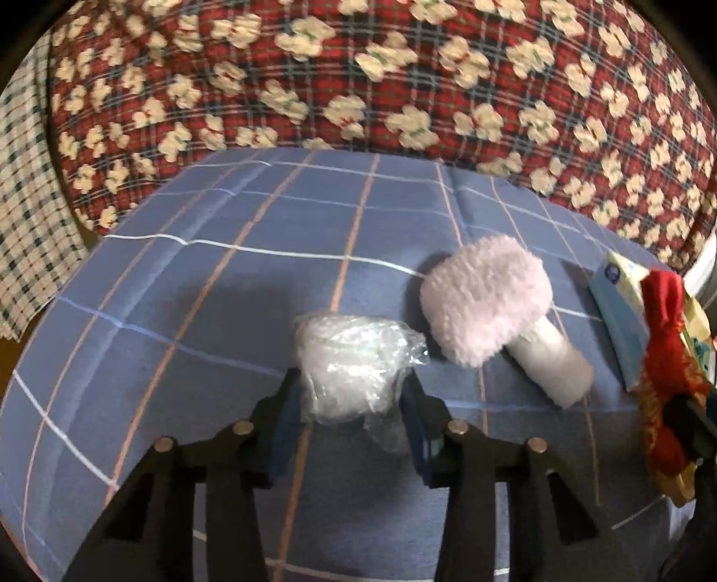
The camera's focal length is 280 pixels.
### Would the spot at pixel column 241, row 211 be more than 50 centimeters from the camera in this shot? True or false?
false

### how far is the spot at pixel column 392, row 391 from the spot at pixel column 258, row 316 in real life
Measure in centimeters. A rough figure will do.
9

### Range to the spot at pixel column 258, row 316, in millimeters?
156

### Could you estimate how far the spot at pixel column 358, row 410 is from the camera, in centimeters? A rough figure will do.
11

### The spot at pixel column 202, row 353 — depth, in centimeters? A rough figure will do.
14

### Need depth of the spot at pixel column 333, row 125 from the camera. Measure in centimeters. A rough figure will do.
34

